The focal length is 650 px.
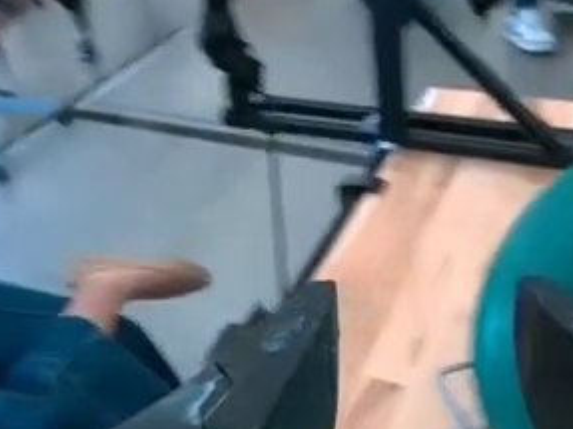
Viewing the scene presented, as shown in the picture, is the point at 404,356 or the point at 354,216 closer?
the point at 404,356

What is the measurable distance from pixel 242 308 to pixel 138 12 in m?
2.50

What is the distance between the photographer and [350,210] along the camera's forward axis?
811mm

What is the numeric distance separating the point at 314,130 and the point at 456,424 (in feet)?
1.77

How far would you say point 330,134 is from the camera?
0.96 m

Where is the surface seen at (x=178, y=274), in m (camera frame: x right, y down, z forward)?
(-0.143, 0.081, 0.900)

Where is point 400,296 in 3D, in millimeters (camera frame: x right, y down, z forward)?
(121, 86, 678)

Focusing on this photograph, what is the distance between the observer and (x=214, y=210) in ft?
7.02

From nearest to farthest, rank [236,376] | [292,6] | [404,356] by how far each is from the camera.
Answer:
[236,376]
[404,356]
[292,6]

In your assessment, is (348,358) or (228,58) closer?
(348,358)

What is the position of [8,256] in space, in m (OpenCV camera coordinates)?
(-0.855, 0.129, 2.122)

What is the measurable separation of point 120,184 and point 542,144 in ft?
5.91

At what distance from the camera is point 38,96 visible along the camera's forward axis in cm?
296.4

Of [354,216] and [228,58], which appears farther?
[228,58]

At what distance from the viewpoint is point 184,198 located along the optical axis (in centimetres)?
223.4

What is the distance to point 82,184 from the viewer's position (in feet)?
7.91

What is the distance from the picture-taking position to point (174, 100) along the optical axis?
2.85 metres

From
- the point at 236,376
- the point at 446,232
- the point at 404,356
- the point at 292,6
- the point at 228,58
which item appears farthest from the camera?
the point at 292,6

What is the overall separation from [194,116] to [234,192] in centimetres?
62.5

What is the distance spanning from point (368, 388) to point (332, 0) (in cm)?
332.0

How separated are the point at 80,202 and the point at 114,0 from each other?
6.743 feet

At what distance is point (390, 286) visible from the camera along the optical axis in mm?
694

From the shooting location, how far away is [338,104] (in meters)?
1.00
